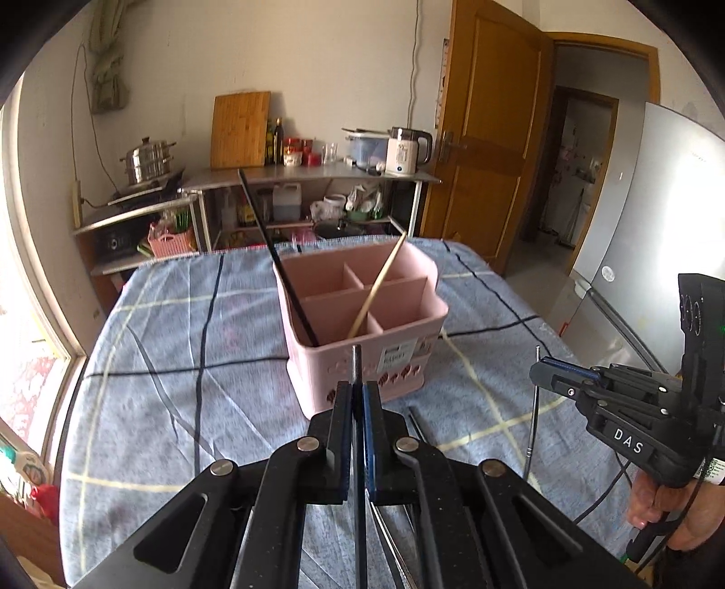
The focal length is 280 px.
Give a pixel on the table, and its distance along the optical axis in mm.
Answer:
(150, 363), 294 mm

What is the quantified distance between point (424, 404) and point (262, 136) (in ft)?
4.857

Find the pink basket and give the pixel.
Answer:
[367,327]

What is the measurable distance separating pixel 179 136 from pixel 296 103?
681mm

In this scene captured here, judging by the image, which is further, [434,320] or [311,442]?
[434,320]

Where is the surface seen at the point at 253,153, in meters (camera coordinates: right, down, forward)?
(-0.561, -0.866, 1.211)

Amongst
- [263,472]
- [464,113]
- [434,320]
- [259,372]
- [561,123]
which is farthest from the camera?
[561,123]

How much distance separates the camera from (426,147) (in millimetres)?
1107

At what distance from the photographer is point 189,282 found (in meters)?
0.439

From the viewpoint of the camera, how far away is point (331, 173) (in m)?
1.132

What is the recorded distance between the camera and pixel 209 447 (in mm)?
230

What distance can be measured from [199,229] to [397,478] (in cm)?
129.6

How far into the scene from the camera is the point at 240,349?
1.100ft

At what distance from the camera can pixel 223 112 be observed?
3.404 ft

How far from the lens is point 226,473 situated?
65mm

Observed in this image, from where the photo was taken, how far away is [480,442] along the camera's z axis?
0.260 meters

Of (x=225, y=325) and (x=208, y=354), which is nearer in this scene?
(x=208, y=354)

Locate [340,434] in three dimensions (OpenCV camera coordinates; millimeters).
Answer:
(-6, 39, 86)

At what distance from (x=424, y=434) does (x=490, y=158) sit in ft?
5.218
